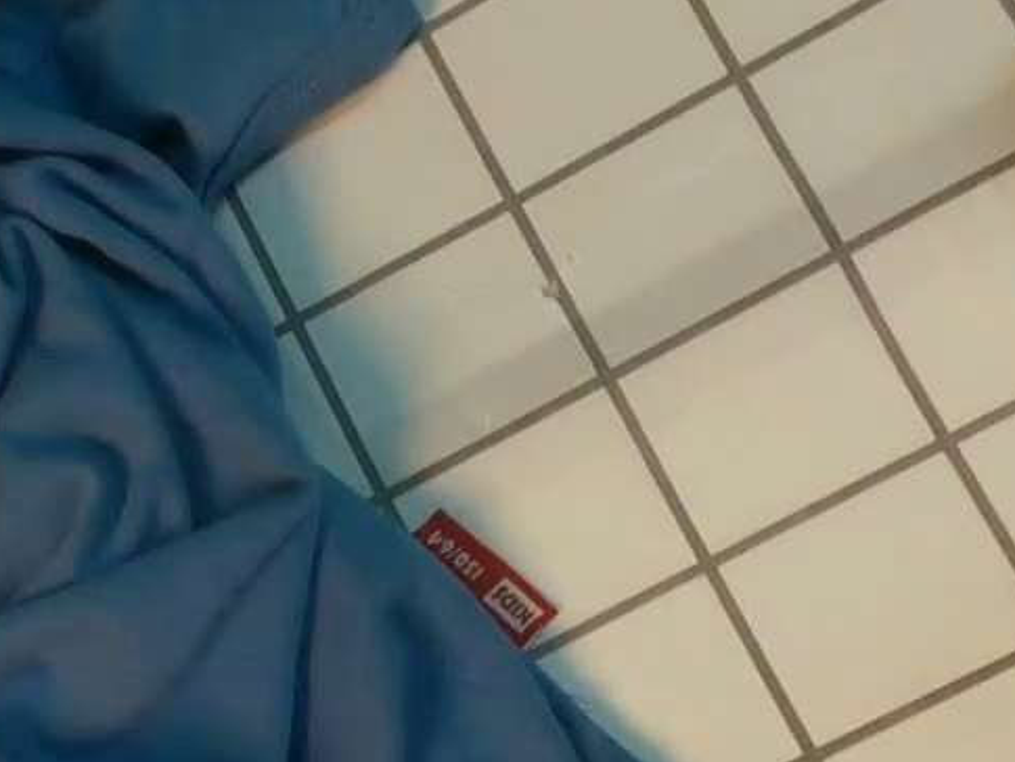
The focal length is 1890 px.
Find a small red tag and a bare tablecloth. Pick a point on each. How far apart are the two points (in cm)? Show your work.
Small red tag: pixel (486, 580), depth: about 35.2 cm
Bare tablecloth: pixel (877, 585), depth: about 33.8 cm
Gap across the image: about 6.9 cm
Depth gap = 35.2 - 33.8 = 1.4 cm
Distance = sqrt(gap across the image^2 + depth gap^2) = sqrt(6.9^2 + 1.4^2) = 7.0 cm
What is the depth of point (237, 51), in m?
0.36
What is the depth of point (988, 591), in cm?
33.4
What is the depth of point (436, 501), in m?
0.36
